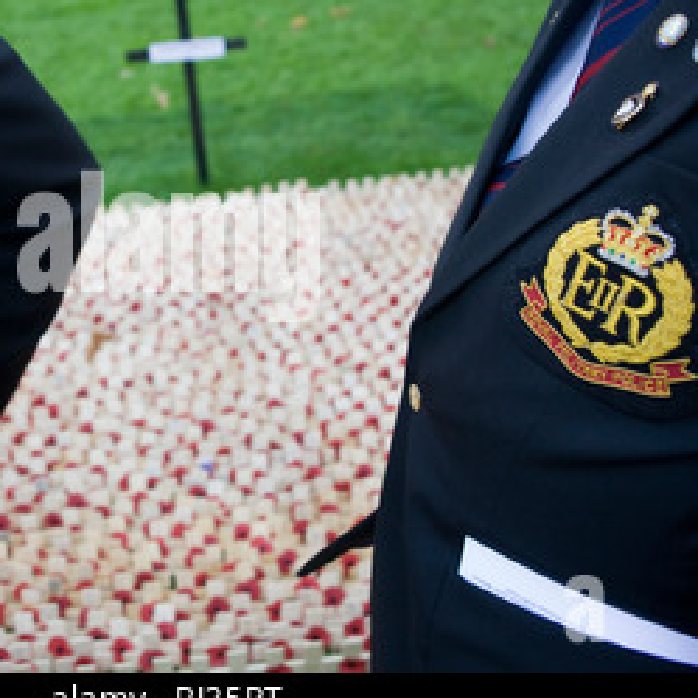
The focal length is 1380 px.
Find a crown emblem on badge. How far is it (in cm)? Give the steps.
Location: (634, 242)
Endpoints: (604, 228), (671, 256)
Span in the image = √((671 − 604)² + (256 − 228)²) = 73 px
Real span ≈ 3.8 cm
Distance from the camera = focal length × real span ÷ span in the image = 1380 × 3.8 ÷ 73 = 71.8 cm
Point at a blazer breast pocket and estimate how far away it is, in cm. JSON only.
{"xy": [648, 287], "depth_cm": 71.1}
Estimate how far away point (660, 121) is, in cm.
70.6
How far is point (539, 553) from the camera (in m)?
0.784
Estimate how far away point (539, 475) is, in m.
0.772
